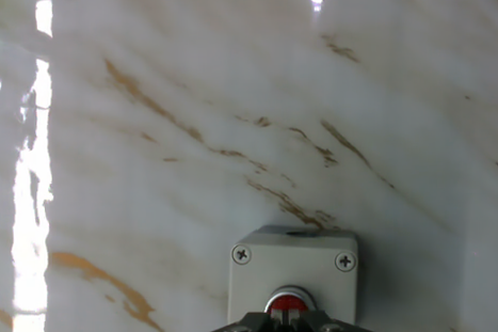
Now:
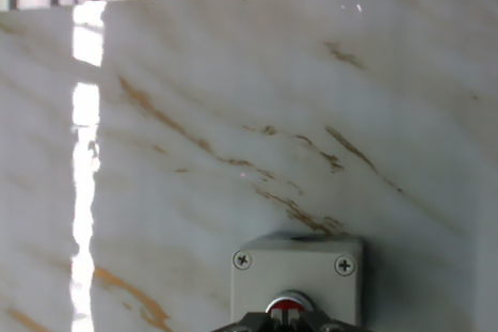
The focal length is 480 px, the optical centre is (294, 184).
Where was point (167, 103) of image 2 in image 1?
[159, 89]
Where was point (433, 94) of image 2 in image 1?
[426, 92]
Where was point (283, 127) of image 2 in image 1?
[276, 119]
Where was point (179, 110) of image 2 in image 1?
[170, 97]
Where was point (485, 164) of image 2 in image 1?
[476, 164]
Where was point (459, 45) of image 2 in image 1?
[451, 46]
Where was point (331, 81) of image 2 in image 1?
[327, 75]
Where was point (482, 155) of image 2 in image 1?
[473, 154]
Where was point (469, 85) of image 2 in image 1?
[461, 85]
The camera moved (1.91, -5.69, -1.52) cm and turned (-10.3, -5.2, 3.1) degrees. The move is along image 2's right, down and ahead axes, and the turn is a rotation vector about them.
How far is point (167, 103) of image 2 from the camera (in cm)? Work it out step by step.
Same point in image 1: (159, 89)
Lens distortion: small
With the camera's turn undone = (159, 89) rotated by (10.3, 5.2, -3.1) degrees = (192, 5)
Shift in y = 5 - 103 = -98 px
Pixels from centre = 5 - 184 = -179 px
Depth = (focal length * move down - pixels from centre * move ahead) / shift = (480 * (-5.69) - (-179) * (-1.52)) / (-98) = (-2731.2 - 272.08) / (-98) = -3003.28 / (-98) = 30.6 cm
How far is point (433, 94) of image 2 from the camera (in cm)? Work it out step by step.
Same point in image 1: (426, 92)
Lens distortion: small
With the camera's turn undone = (426, 92) rotated by (10.3, 5.2, -3.1) degrees = (475, -15)
Shift in y = -15 - 94 = -109 px
Pixels from centre = -15 - 184 = -199 px
Depth = (focal length * move down - pixels from centre * move ahead) / shift = (480 * (-5.69) - (-199) * (-1.52)) / (-109) = (-2731.2 - 302.48) / (-109) = -3033.68 / (-109) = 27.8 cm
